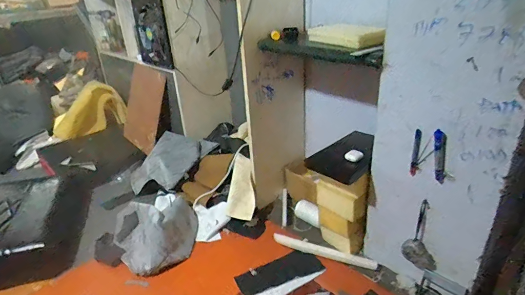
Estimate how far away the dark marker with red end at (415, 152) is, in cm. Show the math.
Edges: (418, 128), (413, 176)
Actual span ≈ 12.4 cm
Apparent span = sqrt((418 - 413)^2 + (176 - 128)^2) = 48 px
Focal length ≈ 340 px
Distance from the camera = focal length * actual span / apparent span = 340 * 12.4 / 48 = 87.8 cm
